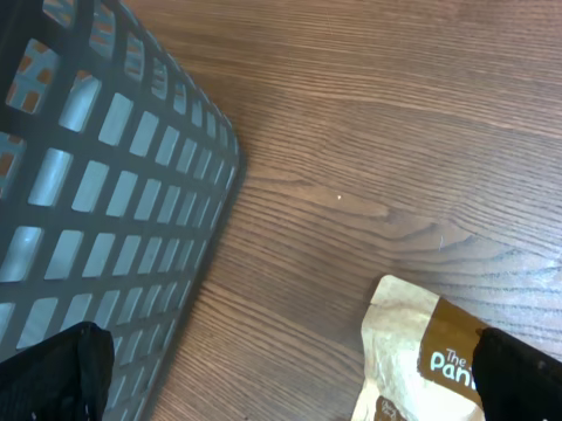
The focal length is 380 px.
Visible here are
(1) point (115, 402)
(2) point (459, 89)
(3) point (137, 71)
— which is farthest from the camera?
(2) point (459, 89)

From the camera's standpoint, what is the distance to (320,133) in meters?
0.35

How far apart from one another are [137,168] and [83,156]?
39 millimetres

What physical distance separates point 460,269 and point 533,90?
15.4 cm

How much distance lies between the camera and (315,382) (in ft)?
1.05

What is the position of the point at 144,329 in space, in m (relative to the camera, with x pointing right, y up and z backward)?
(-0.101, -0.088, -0.283)

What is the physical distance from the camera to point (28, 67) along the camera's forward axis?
0.14 m

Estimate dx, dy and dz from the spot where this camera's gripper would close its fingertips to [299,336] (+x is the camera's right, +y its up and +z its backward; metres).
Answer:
(0.015, -0.076, -0.237)

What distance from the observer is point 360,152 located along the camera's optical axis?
1.108 ft

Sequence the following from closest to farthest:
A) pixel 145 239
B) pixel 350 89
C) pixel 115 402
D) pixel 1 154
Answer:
pixel 1 154 < pixel 145 239 < pixel 115 402 < pixel 350 89

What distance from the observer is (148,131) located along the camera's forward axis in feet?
0.70

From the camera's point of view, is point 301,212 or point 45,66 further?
point 301,212

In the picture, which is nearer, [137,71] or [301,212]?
[137,71]

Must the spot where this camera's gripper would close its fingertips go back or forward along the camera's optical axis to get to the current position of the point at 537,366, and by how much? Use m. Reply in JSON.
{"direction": "back", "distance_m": 0.024}

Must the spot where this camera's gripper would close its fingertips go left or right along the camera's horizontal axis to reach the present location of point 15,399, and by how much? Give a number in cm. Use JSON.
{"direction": "left", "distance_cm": 4.8}

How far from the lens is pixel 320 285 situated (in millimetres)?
332

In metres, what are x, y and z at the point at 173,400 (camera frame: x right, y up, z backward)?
(-0.103, -0.183, -0.366)

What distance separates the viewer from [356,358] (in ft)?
1.03

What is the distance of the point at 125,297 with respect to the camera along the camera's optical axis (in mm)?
248

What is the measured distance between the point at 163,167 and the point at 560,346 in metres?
0.30

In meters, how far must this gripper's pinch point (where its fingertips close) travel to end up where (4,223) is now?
0.13

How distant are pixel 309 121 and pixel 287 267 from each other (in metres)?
0.14

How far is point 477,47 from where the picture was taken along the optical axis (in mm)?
315

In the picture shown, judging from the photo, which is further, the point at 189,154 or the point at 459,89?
the point at 459,89

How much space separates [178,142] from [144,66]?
5.5 cm

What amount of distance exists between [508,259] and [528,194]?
0.170 feet

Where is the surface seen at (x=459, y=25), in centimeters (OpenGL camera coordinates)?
(15.4, 16.1, -32.3)
